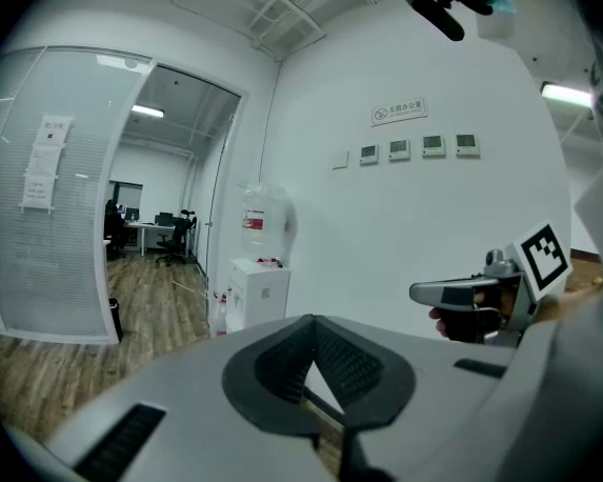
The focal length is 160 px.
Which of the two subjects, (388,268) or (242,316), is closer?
(388,268)

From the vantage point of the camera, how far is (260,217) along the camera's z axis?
830 millimetres

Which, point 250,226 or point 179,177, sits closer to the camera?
point 250,226

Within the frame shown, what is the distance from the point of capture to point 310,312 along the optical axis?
0.836 metres

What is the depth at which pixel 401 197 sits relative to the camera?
0.531 m

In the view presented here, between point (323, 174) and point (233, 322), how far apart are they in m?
1.025

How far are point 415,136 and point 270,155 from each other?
3.446ft

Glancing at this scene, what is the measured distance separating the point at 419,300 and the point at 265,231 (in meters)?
0.772

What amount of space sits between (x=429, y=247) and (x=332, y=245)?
0.424 metres

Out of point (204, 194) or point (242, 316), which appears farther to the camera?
point (204, 194)

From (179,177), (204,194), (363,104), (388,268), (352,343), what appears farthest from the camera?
(179,177)

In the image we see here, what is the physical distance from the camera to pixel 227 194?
1.290m

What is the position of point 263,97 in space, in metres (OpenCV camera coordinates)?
(-0.406, -1.465, 1.278)

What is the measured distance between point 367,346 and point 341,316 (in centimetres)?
72.6

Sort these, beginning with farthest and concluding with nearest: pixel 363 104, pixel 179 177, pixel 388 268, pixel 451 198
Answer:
1. pixel 179 177
2. pixel 363 104
3. pixel 388 268
4. pixel 451 198

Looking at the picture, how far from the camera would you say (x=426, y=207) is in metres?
0.465

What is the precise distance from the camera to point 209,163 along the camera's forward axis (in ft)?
9.802

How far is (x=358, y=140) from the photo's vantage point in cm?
66.3

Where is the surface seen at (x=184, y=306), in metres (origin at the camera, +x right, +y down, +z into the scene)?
(-1.416, 0.794, 1.623)

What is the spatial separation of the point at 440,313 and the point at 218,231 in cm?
145.8

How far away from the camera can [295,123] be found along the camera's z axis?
39.98 inches

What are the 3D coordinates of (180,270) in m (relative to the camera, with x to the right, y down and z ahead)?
(-2.368, 0.588, 2.699)

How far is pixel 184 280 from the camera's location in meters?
2.356
